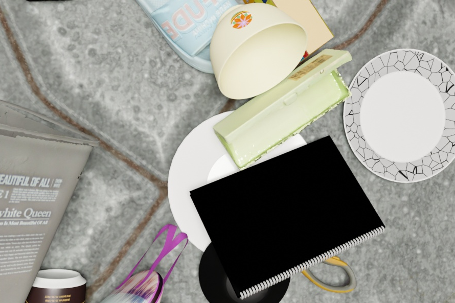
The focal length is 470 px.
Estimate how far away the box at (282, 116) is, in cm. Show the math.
Edge pixels: (223, 145), (351, 58)
Real size ≈ 20.2 cm
Size in pixels = √((351 - 223)² + (145 - 58)²) = 155 px
Distance from the camera = focal length · real size / size in pixels = 470 · 20.2 / 155 = 61.3 cm
